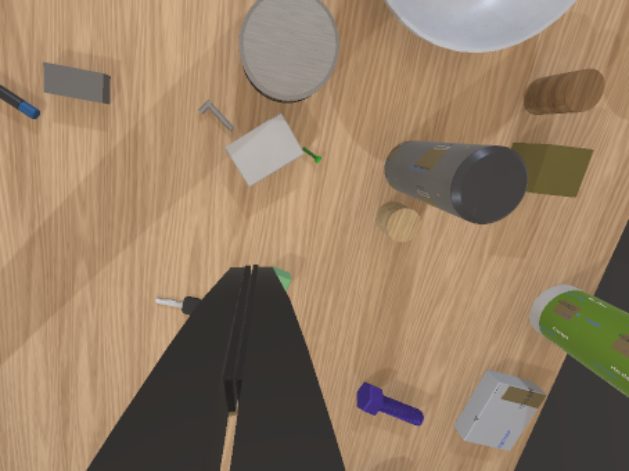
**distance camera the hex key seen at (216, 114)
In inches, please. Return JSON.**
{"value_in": 12.1}

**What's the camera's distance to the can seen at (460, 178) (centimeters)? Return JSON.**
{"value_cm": 23.0}

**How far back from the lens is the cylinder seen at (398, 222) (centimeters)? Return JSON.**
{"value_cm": 34.1}

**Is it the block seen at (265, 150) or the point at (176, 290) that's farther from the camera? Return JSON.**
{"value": "point at (176, 290)"}

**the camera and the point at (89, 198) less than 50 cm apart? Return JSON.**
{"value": true}

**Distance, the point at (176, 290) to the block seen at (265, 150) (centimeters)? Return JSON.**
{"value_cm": 18.4}

